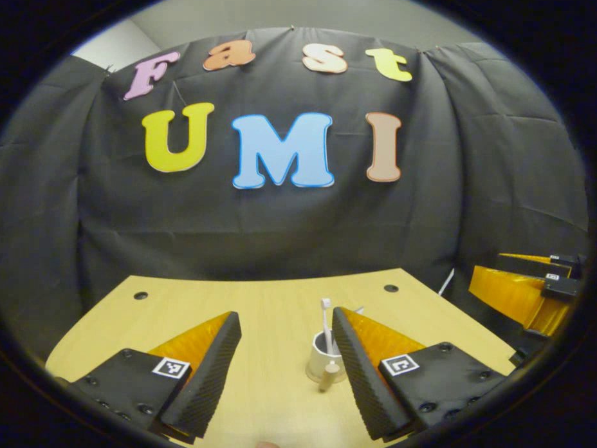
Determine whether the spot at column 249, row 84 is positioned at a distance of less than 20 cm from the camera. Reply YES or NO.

NO

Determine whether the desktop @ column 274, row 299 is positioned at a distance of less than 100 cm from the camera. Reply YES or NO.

YES

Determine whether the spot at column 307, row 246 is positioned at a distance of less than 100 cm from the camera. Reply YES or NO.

YES

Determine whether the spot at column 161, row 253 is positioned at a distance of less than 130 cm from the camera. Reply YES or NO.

YES

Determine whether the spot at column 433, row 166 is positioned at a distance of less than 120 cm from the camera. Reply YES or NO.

YES

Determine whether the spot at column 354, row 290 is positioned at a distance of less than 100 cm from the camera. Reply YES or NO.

YES

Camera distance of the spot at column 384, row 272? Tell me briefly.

The distance between the lens and the spot at column 384, row 272 is 79.1 cm.

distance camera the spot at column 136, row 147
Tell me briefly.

The spot at column 136, row 147 lies at roughly 53.8 cm from the camera.

